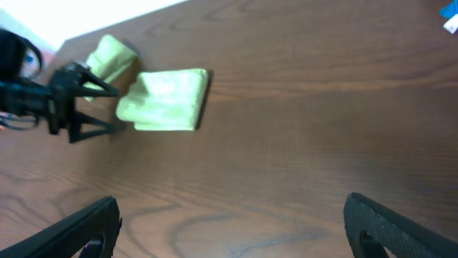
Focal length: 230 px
[request] teleop here, will the cloth near (159, 104) fit between the pads at 18 cm open? Answer in JSON.
[reply] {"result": true}
[request] Guess how far the cloth near (159, 104) is from the lens. Answer in cm. Answer in JSON.
[reply] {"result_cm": 41.5}
